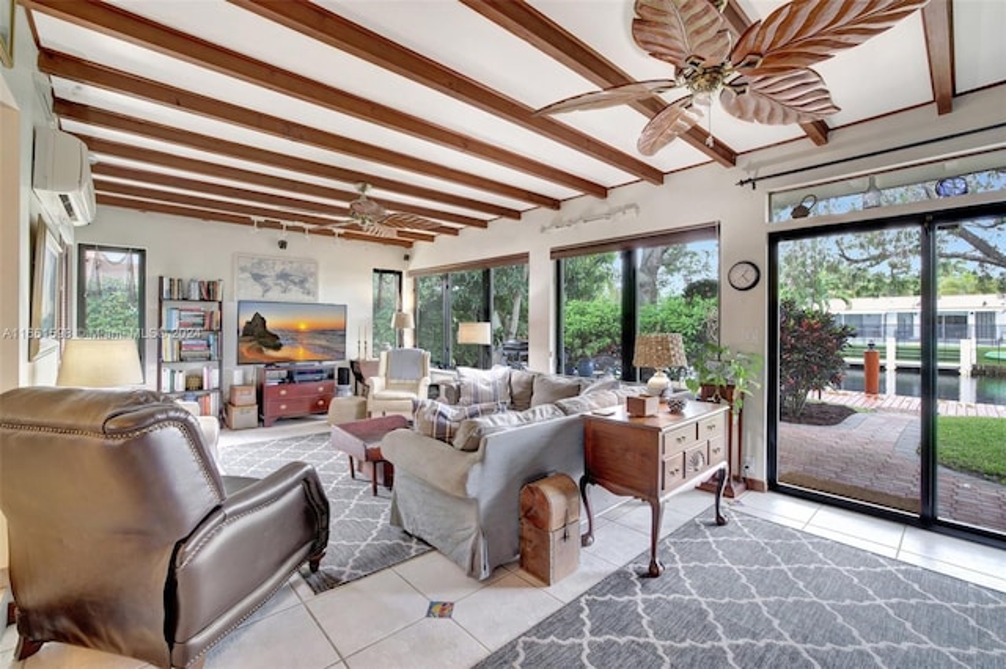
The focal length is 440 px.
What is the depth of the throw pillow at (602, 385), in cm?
360.4
